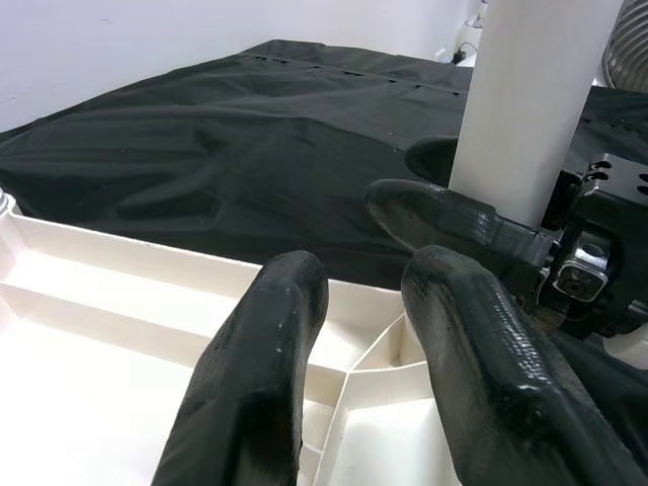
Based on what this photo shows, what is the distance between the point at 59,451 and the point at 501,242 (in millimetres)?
218

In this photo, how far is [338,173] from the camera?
0.368m

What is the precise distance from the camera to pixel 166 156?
400 millimetres

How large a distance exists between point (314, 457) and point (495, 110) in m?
0.156

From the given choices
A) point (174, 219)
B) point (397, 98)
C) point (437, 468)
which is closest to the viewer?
point (437, 468)

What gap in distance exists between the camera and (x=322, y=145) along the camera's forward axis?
1.323 feet

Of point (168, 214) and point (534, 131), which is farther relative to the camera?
point (168, 214)

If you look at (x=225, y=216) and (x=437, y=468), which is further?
(x=225, y=216)

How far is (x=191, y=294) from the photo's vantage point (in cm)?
25.3

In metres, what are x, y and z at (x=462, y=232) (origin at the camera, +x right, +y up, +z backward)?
(0.046, 0.004, -0.142)

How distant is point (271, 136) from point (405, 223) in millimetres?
286

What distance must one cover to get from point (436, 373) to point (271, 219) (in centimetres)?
26.1

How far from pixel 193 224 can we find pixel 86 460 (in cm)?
17.8

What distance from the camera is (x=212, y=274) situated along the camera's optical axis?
0.802 feet

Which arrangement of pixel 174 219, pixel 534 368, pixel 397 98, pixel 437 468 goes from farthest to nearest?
1. pixel 397 98
2. pixel 174 219
3. pixel 437 468
4. pixel 534 368

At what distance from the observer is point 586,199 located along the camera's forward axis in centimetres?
13.1

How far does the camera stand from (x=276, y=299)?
70mm

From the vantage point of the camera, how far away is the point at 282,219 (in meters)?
0.328

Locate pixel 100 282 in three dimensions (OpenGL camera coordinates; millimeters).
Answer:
(-145, -26, -261)

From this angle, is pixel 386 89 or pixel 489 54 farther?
pixel 386 89

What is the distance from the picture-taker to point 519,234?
13.8 cm

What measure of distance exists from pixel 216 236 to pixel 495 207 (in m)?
0.222

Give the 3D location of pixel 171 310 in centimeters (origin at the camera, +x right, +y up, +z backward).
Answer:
(-9.3, -4.0, -24.3)
